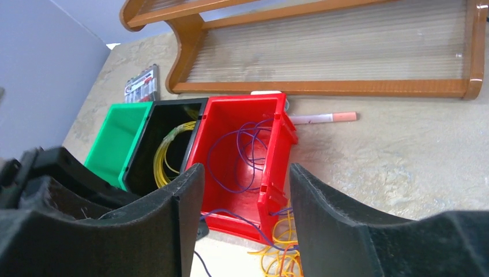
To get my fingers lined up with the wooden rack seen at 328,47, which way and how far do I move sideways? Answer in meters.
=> I'd say 0.132m right.
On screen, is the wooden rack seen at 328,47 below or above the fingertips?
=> In the frame, the wooden rack seen at 328,47 is above the fingertips.
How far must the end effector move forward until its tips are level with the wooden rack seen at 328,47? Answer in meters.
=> 0.297m from the fingertips.
